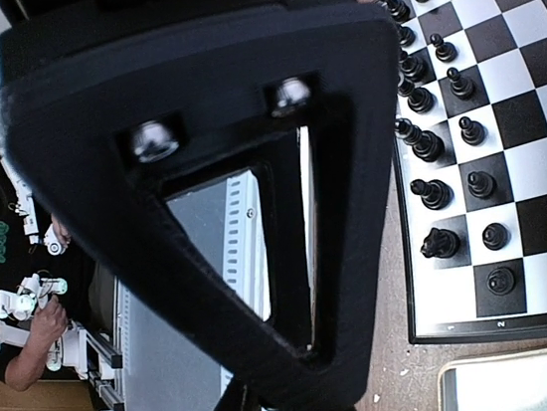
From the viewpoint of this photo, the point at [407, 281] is 8.0 in away.
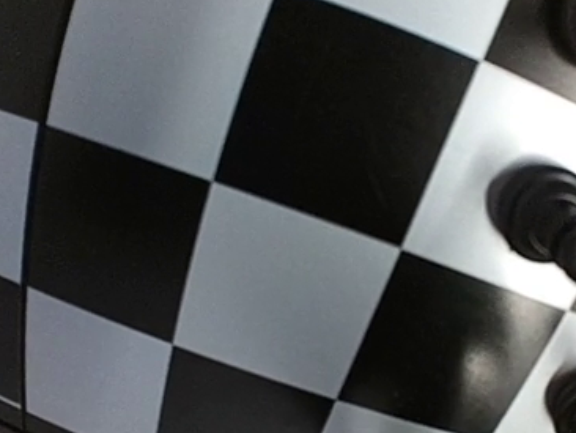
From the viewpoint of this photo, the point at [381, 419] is 3.6 in away.
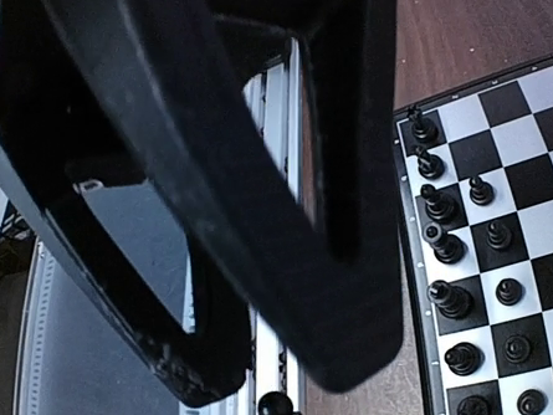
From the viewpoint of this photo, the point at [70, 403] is 18.0 in away.
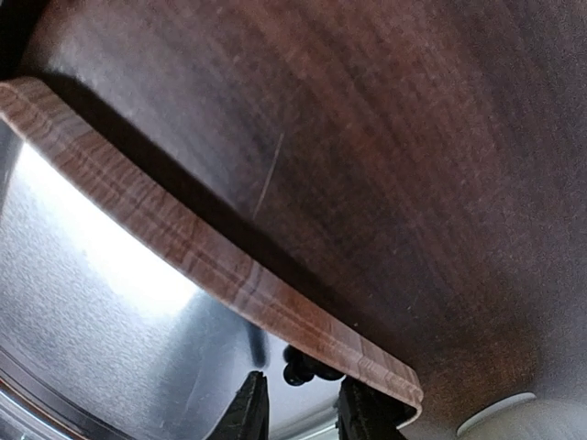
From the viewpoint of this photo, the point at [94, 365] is 4.2 in away.
